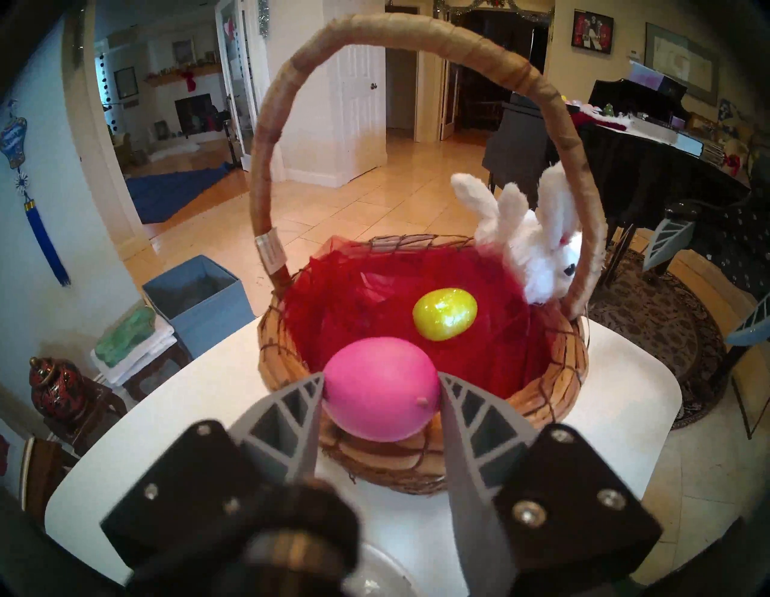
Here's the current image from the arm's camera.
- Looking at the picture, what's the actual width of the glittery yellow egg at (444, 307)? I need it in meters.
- That'd be about 0.044 m.
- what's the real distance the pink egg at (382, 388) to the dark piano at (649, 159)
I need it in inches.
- Estimated: 41.9 in.
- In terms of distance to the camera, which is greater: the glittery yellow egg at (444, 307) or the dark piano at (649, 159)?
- The dark piano, it's more distant.
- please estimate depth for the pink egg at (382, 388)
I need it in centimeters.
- Around 11.0 cm.
